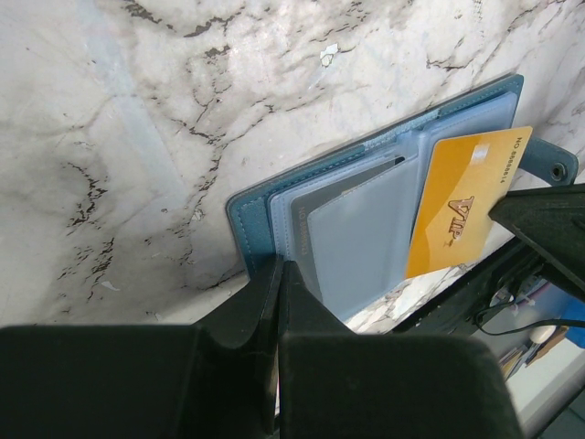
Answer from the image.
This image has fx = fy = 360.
Find the distance between the point at 89,87 and the camera. Give it in m.
=> 0.083 meters
Which is at less depth: the point at 515,15 or the point at 537,83?
=> the point at 515,15
From this vantage point, how far off is the point at 491,185, in m?
=> 0.181 meters
Camera-to-point at 268,59 range, in m?
=> 0.104 meters
The point at 469,228 and the point at 450,132: which of them is farther from the lens?
=> the point at 469,228
Estimate the distance that separates the point at 491,185 and the point at 450,132. Give it in m.
=> 0.044 meters
Let me check the distance from the point at 537,83 to the point at 89,87. Give it in m.
=> 0.217 meters
